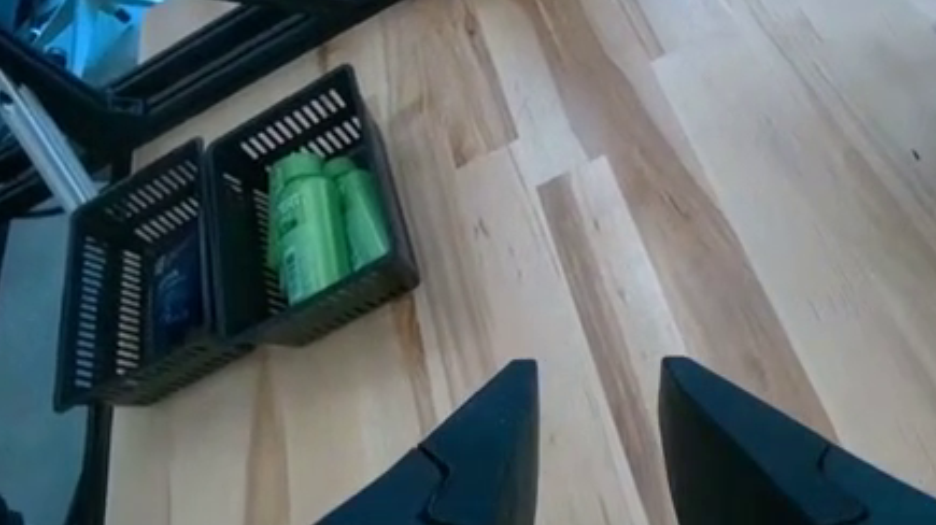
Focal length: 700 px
Input: Depth of the green bottle at (310, 239) from the viewer?
[1] 0.388 m
[2] 0.843 m
[3] 0.179 m
Output: [1] 0.388 m
Input: Jaw opening for the green bottle at (310, 239)?
[1] 0.056 m
[2] 0.039 m
Output: [2] 0.039 m
